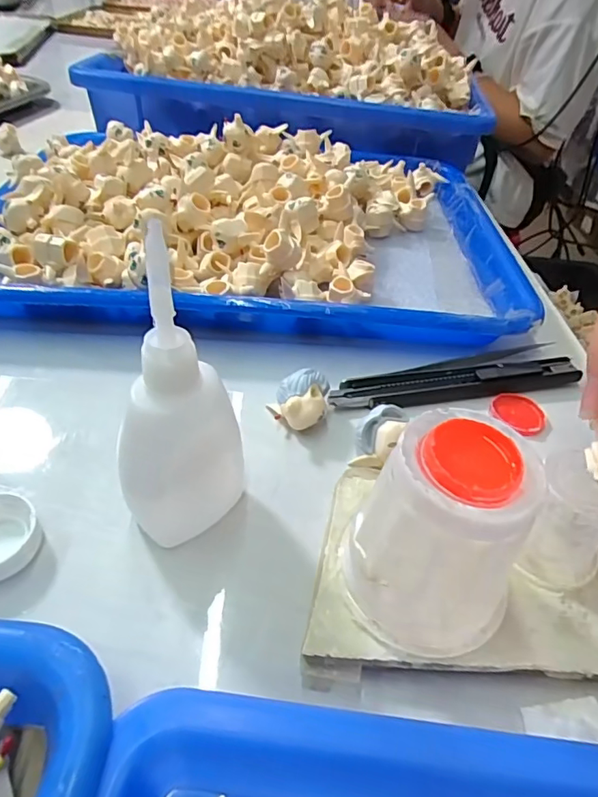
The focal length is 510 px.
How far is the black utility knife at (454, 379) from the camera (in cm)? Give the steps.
Edges: (327, 398), (583, 374)
Real span parallel to the image plane ≈ 13.1 cm
Span in the image = √((583 - 327)² + (398 - 374)²) = 257 px
Distance from the camera = focal length · real span / span in the image = 510 · 13.1 / 257 = 26.0 cm
